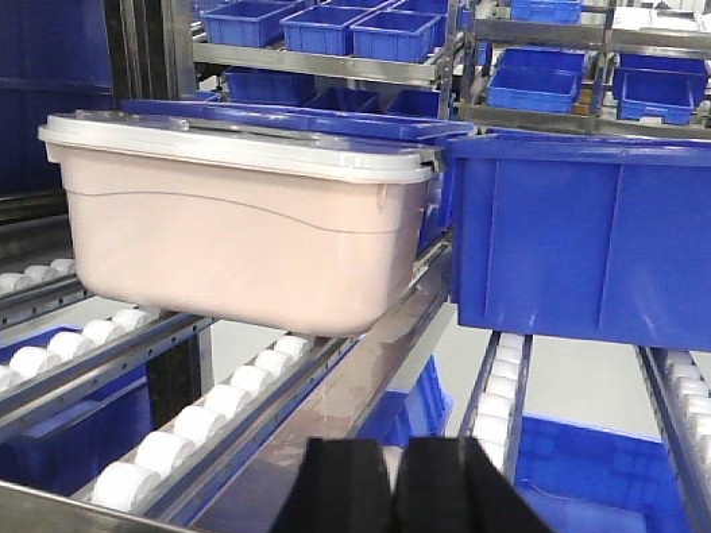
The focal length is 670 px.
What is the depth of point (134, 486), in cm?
33.3
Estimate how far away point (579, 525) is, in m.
1.186
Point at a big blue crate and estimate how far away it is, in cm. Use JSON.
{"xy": [671, 243], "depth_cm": 55.1}
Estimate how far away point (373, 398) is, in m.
0.396
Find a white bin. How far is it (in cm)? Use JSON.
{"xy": [286, 230], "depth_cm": 50.1}
